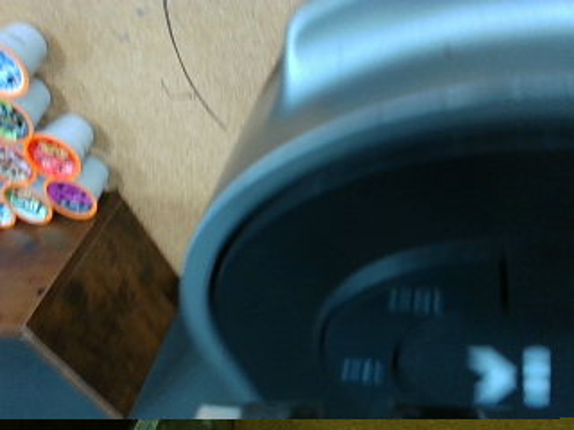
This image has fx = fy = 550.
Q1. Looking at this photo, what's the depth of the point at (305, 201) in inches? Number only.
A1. 3.0

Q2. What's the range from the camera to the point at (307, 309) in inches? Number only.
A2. 3.7

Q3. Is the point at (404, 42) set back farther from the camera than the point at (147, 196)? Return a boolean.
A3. false

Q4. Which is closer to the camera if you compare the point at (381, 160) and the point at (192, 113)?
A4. point at (381, 160)

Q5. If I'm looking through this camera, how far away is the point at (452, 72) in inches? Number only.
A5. 2.5

